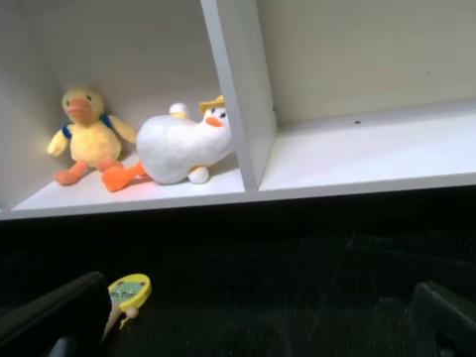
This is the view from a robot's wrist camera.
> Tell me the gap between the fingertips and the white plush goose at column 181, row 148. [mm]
Approximately 264 mm.
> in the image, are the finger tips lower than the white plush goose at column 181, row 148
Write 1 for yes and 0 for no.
1.
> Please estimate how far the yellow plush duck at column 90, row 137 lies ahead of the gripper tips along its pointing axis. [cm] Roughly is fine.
34 cm forward.
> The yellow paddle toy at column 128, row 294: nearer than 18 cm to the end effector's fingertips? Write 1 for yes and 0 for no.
0
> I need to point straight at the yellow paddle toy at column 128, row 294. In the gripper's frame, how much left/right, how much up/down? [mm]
Move 144 mm left and 187 mm down.
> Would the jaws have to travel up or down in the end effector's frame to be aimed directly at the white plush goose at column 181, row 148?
The gripper should go down.
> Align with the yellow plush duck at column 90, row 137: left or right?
Left for the yellow plush duck at column 90, row 137.
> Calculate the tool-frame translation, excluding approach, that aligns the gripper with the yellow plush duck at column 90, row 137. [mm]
Go 241 mm left and 81 mm down.
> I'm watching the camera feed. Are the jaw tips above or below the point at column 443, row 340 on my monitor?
The jaw tips appear above the point at column 443, row 340 in the image.
